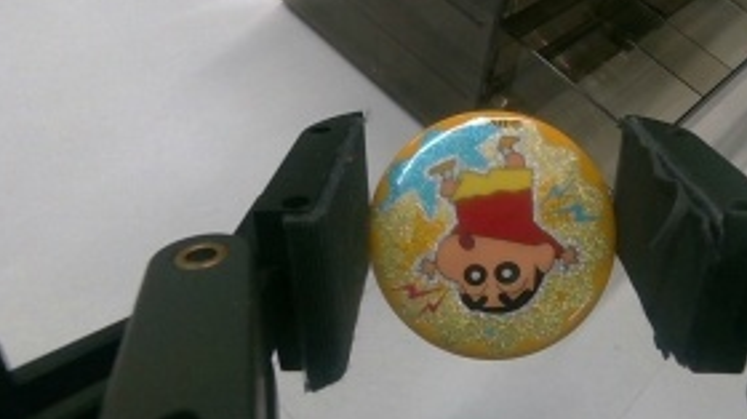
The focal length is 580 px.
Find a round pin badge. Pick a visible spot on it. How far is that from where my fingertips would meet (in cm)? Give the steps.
Where the fingertips would meet: at (479, 191), depth ≈ 10.8 cm
Round pin badge: at (492, 233), depth ≈ 9.4 cm
Ahead = object depth − fingertip depth = 9.4 − 10.8 = -1.4 cm
Right of the fingertips ≈ 0.2 cm
Down from the fingertips ≈ 0.7 cm
Straight-line distance = √(ahead² + right² + down²) = √((-1.4)² + 0.2² + 0.7²) = 1.6 cm
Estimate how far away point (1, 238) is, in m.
0.203
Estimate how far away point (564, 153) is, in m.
0.097
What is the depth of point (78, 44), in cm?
26.0
